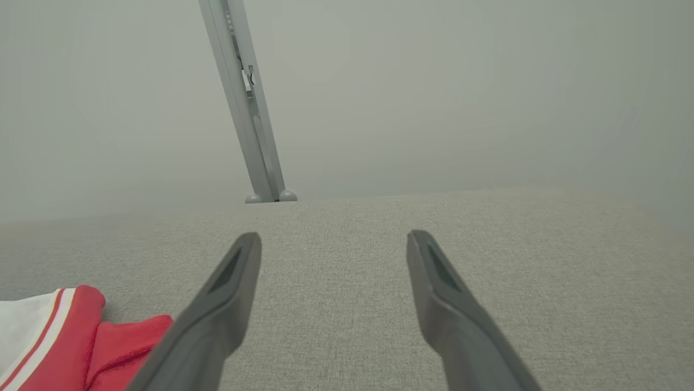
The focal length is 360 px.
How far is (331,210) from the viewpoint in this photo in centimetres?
43.2

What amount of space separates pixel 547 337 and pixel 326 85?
54.9 centimetres

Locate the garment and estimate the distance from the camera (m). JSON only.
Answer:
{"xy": [7, 358], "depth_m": 0.207}

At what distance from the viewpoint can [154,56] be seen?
670 mm

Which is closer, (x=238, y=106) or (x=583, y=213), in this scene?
(x=583, y=213)

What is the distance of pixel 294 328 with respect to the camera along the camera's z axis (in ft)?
0.867

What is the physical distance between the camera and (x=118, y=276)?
0.347 m

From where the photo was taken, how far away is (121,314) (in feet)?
0.969

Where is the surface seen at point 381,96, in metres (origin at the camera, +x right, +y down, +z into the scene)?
(0.060, -0.178, 0.669)

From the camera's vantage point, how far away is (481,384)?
64mm

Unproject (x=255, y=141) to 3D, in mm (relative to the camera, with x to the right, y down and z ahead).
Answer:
(-189, -110, 742)

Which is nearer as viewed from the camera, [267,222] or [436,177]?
[267,222]

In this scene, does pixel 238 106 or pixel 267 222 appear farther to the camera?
pixel 238 106

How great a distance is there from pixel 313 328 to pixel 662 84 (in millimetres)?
684

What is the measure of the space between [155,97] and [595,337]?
2.538ft

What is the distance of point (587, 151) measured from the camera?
66.4 centimetres

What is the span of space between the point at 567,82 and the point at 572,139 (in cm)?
10.3

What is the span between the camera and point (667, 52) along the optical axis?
574mm
